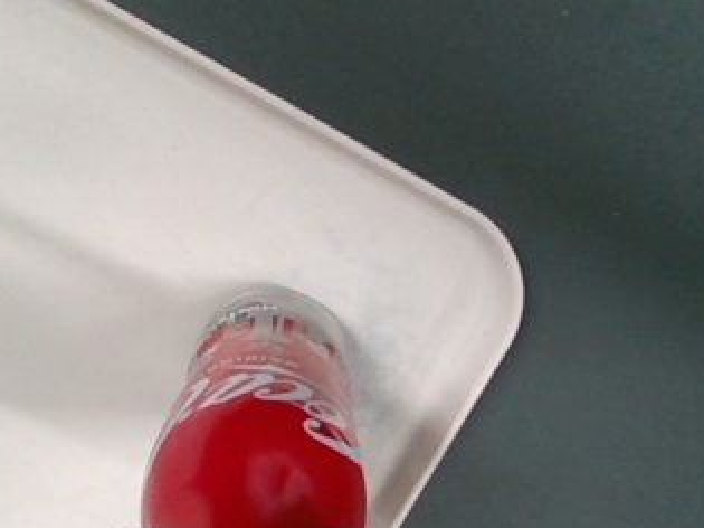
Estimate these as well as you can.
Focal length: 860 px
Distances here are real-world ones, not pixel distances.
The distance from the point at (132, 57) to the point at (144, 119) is 21 millimeters.
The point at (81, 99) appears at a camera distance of 286 millimeters.
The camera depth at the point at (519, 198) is 304 millimeters.
